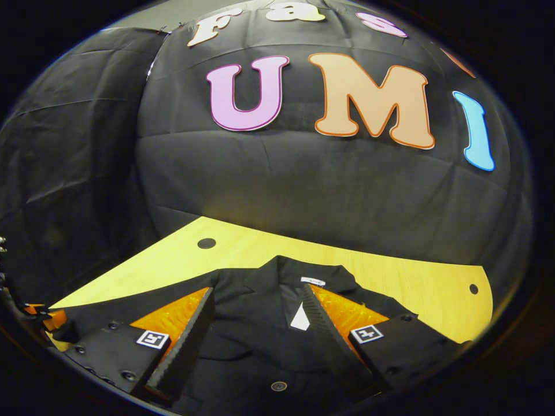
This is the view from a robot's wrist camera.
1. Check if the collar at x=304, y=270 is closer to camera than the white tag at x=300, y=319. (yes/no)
no
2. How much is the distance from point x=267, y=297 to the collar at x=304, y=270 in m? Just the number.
0.114
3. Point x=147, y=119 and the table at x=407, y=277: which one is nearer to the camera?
table at x=407, y=277
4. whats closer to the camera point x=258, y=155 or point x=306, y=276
point x=306, y=276
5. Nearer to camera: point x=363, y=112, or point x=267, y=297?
point x=267, y=297
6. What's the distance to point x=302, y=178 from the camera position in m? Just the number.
0.527
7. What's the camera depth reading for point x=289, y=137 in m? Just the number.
0.498
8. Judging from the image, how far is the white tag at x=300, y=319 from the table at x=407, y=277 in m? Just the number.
0.309
